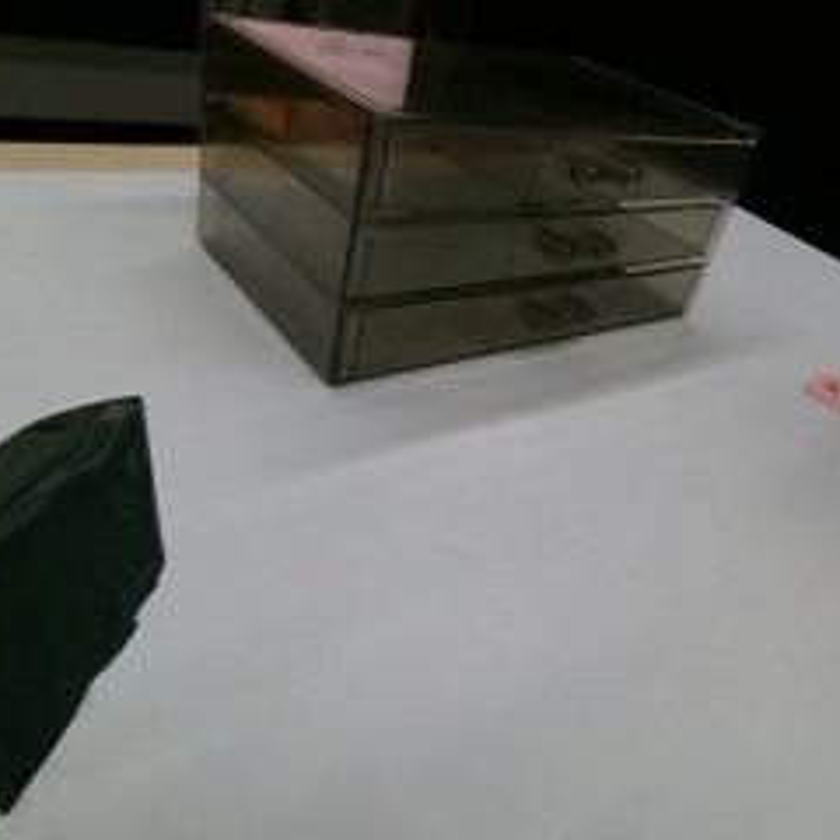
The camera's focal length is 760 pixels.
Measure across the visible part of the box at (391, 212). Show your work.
Physical size ~ 26.1 cm
Endpoints: (200, 189), (711, 252)
Size in pixels = sqrt((711 - 200)**2 + (252 - 189)**2) = 515 px
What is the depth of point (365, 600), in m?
0.217
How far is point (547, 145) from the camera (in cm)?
29.6
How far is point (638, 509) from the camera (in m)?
0.283
